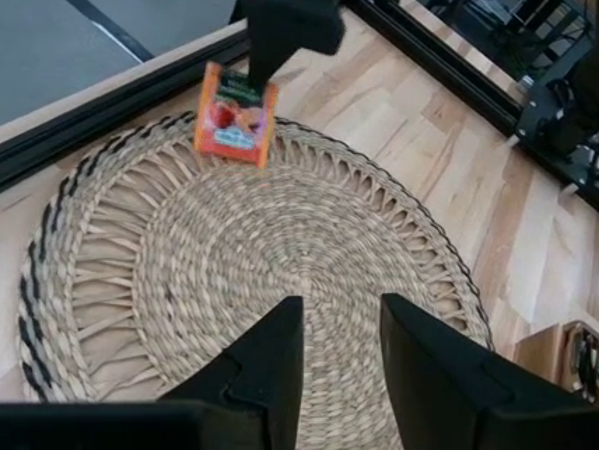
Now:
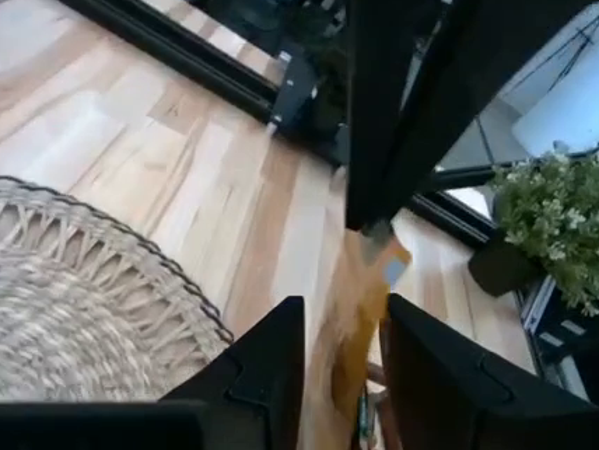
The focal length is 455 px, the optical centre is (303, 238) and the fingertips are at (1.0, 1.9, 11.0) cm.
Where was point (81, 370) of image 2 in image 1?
[385, 279]
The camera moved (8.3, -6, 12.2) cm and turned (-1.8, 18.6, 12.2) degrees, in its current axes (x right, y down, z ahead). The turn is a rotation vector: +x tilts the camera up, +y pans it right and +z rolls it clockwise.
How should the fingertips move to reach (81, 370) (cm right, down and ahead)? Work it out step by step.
Match in image 1: (385, 279)
Lens distortion: small
Without the rotation = (385, 279) rotated by (1.8, -18.6, -12.2) degrees = (242, 262)
Parallax in x = 242 - 81 = 161 px
Pixels from centre = 242 - 303 = -61 px
Depth = (focal length * move right - pixels from centre * move ahead) / parallax = (455 * 8.3 - (-61) * 12.2) / 161 = (3776.5 - (-744.2)) / 161 = 4520.7 / 161 = 28.1 cm
Right of the camera = (x - centre x) * depth / focal length = (81 - 303) * 28.1 / 455 = -13.7 cm
Down from the camera = (y - centre y) * depth / focal length = (370 - 238) * 28.1 / 455 = 8.2 cm
From the fingertips = (right, down, depth) - fingertips = (-13.7, 8.2, 28.1) - (1.0, 1.9, 11.0) = (-14.7, 6.3, 17.1) cm
Would the fingertips close on that exact spot? no
